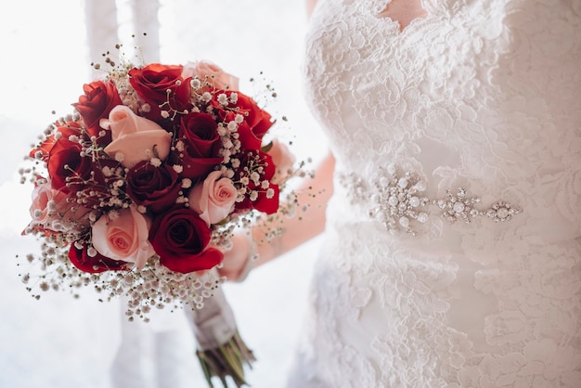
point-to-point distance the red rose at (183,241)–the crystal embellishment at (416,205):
26 centimeters
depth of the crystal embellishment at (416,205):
87 centimeters
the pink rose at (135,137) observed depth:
76 centimeters
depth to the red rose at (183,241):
78 centimeters
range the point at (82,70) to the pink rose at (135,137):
29 centimeters
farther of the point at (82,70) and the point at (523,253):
the point at (82,70)
